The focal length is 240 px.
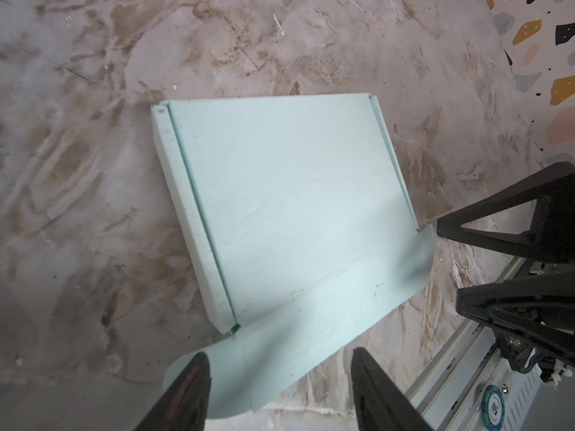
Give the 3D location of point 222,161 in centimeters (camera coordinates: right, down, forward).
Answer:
(-3.2, -2.4, 11.8)

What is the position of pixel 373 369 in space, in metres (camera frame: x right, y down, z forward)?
(0.028, 0.047, 0.079)

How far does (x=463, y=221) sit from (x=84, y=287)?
0.796 feet

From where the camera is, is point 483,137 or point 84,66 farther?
point 483,137

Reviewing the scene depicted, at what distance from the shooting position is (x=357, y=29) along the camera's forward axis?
26.3 cm

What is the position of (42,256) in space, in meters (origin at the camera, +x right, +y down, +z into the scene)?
(-0.116, 0.018, 0.111)

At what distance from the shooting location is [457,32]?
0.379m

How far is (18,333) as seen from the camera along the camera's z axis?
0.102m

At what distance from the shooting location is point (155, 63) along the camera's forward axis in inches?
6.10

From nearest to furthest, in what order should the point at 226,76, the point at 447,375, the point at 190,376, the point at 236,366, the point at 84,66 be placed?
the point at 190,376
the point at 236,366
the point at 84,66
the point at 226,76
the point at 447,375

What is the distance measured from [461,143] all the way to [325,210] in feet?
0.928

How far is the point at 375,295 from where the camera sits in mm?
155

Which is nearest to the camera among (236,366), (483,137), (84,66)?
(236,366)

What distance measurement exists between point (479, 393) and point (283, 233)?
0.286 m

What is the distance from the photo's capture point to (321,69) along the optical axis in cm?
22.6

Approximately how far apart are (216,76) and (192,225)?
0.117m

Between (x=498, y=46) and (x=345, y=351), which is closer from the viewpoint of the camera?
(x=345, y=351)

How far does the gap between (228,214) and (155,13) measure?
14.3cm

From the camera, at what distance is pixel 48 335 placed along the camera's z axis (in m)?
0.107

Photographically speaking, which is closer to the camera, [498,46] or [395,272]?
[395,272]

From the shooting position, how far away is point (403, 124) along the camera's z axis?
271mm

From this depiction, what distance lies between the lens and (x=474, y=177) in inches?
12.89

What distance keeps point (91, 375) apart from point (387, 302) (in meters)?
0.168
